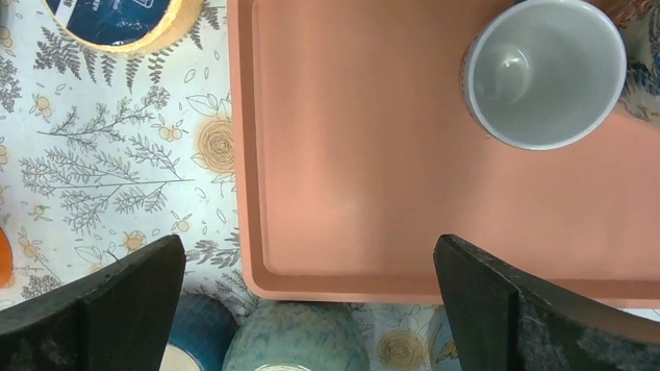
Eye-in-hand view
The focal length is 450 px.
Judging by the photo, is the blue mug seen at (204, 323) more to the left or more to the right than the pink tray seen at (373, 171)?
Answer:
Left.
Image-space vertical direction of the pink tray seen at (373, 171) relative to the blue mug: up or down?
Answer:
Up.
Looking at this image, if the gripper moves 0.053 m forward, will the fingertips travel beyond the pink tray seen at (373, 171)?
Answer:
No.
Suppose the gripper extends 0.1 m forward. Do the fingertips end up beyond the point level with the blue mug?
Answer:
Yes.
